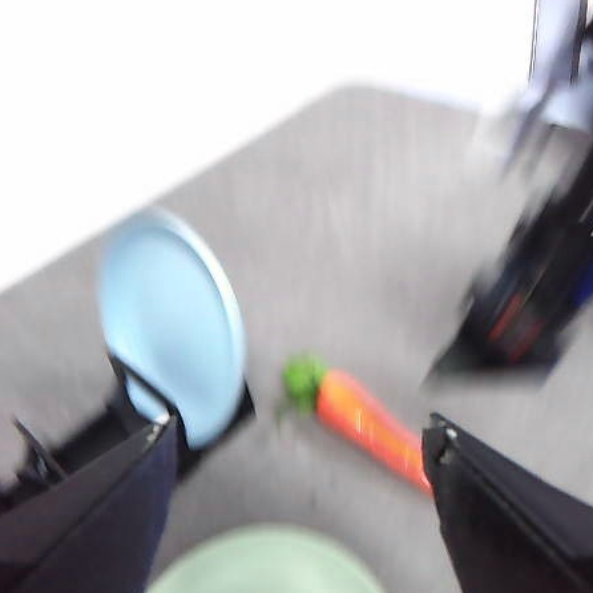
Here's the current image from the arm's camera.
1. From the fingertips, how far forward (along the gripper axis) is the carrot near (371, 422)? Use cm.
Estimated 34.0 cm.
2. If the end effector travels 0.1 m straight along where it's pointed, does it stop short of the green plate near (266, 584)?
Yes
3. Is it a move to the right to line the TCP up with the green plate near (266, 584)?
No
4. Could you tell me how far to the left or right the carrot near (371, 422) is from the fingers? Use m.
It comes to 0.061 m to the right.
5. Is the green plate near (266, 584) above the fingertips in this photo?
No.
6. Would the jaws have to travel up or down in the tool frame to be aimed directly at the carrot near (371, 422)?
Move down.
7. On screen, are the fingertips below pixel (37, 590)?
No.
